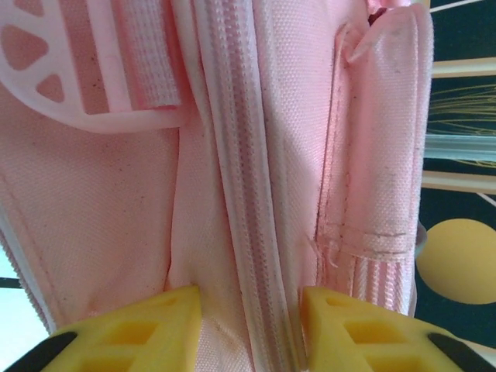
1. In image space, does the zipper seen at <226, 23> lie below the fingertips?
No.
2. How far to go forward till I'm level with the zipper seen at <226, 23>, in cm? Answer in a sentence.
Along the gripper's pointing direction, the zipper seen at <226, 23> lies ahead of the fingertips by 1.0 cm.
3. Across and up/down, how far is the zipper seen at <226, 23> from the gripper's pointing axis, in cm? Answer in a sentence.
The in-plane displacement from the gripper axis to the zipper seen at <226, 23> amounts to 0.6 cm left and 7.5 cm up.
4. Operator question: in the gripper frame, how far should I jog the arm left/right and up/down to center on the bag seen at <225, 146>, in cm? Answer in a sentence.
In the tool frame, pointing the fingers straight at the bag seen at <225, 146> calls for a shift of 0.7 cm left and 4.7 cm up.
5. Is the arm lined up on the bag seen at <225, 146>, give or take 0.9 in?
No
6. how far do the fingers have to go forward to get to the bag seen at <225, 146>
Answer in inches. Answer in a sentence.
The axial distance from the jaws to the bag seen at <225, 146> is 0.3 in.
